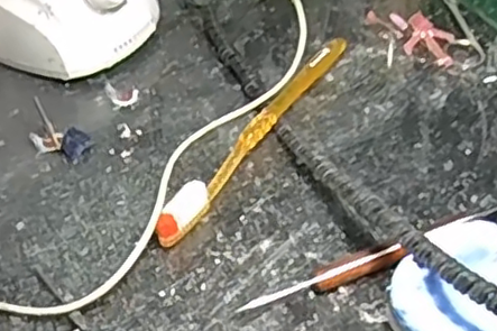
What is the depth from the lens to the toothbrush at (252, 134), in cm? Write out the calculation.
Edges: (346, 48), (157, 238)
True size across the line of sight ≈ 16.0 cm
Size in the image = √((346 - 157)² + (238 - 48)²) = 268 px
Focal length ≈ 710 px
Distance from the camera = focal length · true size / size in the image = 710 · 16.0 / 268 = 42.4 cm
